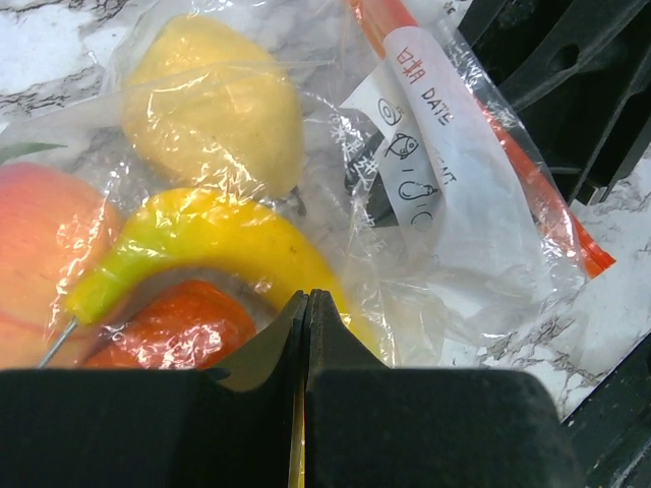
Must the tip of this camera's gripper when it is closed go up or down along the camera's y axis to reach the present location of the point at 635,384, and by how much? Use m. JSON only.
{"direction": "down", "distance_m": 0.092}

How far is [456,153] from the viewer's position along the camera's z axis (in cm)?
13.7

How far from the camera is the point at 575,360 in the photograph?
11.88 inches

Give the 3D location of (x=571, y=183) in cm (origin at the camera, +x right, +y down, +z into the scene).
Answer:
(9.2, -2.5, 15.0)

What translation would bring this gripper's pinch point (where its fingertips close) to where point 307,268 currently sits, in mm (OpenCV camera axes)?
(-2, -11, 13)

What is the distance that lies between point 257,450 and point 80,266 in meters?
0.113

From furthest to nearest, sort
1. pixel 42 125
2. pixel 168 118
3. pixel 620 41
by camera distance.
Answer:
pixel 42 125
pixel 168 118
pixel 620 41

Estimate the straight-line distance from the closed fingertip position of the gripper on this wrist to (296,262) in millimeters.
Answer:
18

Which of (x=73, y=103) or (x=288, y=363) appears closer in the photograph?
(x=288, y=363)

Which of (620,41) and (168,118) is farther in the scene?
(168,118)

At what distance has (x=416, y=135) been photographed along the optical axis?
0.476 feet

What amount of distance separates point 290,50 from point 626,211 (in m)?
0.310

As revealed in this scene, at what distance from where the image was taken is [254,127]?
0.173 meters

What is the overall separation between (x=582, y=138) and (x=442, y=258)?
66 mm

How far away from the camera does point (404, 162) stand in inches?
5.84

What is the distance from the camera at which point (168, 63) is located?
16.9cm

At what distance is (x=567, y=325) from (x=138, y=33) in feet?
1.131

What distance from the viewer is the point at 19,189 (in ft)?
0.442

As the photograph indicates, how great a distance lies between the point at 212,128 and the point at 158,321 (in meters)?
0.081

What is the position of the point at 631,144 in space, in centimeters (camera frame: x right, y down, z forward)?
(11.3, -3.9, 14.7)

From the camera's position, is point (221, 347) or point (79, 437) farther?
point (221, 347)

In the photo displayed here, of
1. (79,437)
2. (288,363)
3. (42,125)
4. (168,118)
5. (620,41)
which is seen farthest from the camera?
(42,125)

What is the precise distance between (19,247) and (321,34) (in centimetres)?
20.8

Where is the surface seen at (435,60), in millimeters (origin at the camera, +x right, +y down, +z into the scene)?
(37, -66, 138)

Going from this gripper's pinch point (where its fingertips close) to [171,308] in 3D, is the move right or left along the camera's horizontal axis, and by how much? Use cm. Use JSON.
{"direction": "left", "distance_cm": 4.8}

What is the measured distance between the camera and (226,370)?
2.93 inches

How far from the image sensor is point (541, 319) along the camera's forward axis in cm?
29.4
